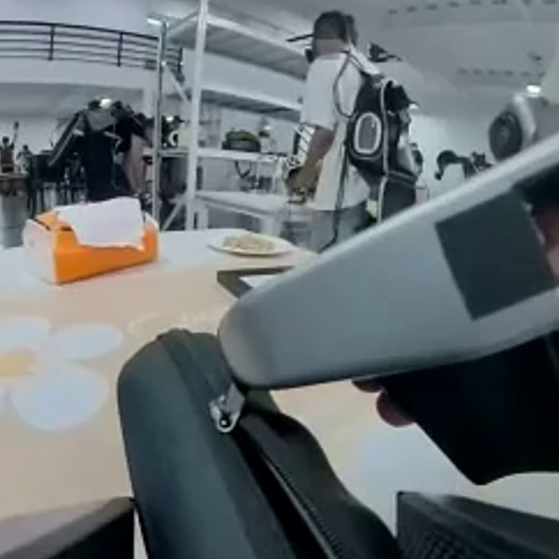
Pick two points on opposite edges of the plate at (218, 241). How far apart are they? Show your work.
Actual span: about 14.5 cm
Edges: (209, 238), (289, 250)
Span in pixels = sqrt((289 - 209)^2 + (250 - 238)^2) = 81 px
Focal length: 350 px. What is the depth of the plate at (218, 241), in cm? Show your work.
Distance from the camera = focal length * actual span / span in pixels = 350 * 14.5 / 81 = 62.7 cm
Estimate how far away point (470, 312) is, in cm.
6.0
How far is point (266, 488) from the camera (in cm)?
9.0
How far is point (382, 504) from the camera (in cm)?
15.7
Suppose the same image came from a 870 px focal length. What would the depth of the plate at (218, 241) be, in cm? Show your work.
Distance from the camera = focal length * actual span / span in pixels = 870 * 14.5 / 81 = 155.7 cm
